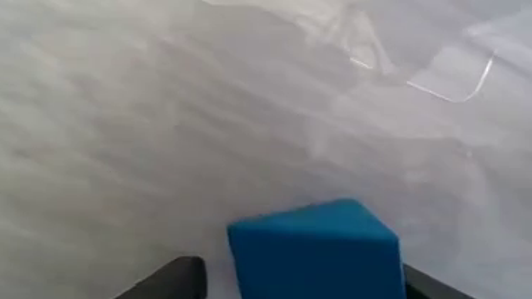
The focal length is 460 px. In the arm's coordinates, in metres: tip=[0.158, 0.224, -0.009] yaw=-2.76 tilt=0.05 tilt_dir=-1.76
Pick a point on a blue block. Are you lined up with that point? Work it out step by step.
Blue block: pixel (319, 289)
Going straight down, the gripper lands at: (290, 276)
Gap right in the image ~ 0.002 m
Gap up in the image ~ 0.009 m, ignoring height (the point only appears below the landing spot because of the viewpoint)
Image right, in the arm's axes = (cos(yaw), sin(yaw)) = (cos(-2.76), sin(-2.76)) = (-0.928, -0.372)
Image up, in the arm's axes = (-sin(yaw), cos(yaw)) = (0.372, -0.928)
Move = gap right * image right + gap up * image up = 0.002 * (-0.928, -0.372) + 0.009 * (0.372, -0.928) = (0.001, -0.009) m
Goal = tip + move = (0.158, 0.224) + (0.001, -0.009) = (0.159, 0.215) m
Distance to move = sqrt(0.001**2 + (-0.009)**2) = 0.009 m
Lined up (within 0.02 m)? 0.009 < 0.02, so yes
